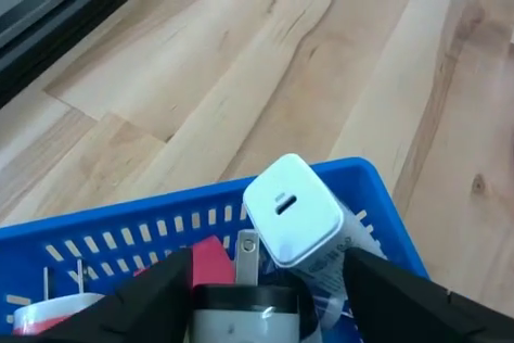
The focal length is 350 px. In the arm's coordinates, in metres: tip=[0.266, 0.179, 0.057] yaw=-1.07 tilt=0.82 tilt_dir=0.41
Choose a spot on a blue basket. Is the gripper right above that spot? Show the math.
Blue basket: pixel (131, 224)
Going straight down, the gripper lands at: (272, 260)
Error right in the picture: about -0.048 m
Error up in the picture: about 0.017 m
Picture right, in the arm's axes = (cos(yaw), sin(yaw)) = (cos(-1.07), sin(-1.07)) = (0.480, -0.877)
Picture up, in the arm's axes = (-sin(yaw), cos(yaw)) = (0.877, 0.480)
Move = error right * picture right + error up * picture up = -0.048 * (0.480, -0.877) + 0.017 * (0.877, 0.480) = (-0.008, 0.050) m
Target = tip + move = (0.266, 0.179) + (-0.008, 0.050) = (0.258, 0.229) m
Length of the move = sqrt((-0.008)^2 + 0.050^2) = 0.051 m
Lined up (within 0.02 m)? 0.051 >= 0.02, so no
